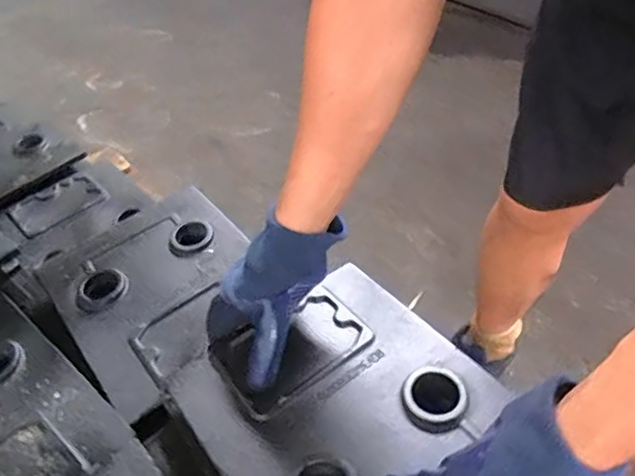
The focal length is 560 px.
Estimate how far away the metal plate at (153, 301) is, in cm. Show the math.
Edges: (71, 335), (247, 239)
Physical span ~ 22.1 cm
Span in the image = sqrt((247 - 71)**2 + (335 - 239)**2) = 200 px
Depth = focal length * physical span / span in the image = 560 * 22.1 / 200 = 61.9 cm
